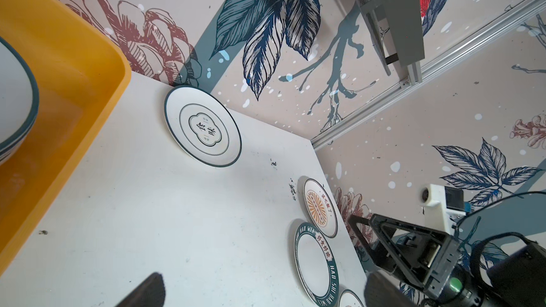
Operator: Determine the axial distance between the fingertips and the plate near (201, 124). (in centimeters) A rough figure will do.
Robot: 37
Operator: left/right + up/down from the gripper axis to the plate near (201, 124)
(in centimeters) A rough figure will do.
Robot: left by 13, then down by 5
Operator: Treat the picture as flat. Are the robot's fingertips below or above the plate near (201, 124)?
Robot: below
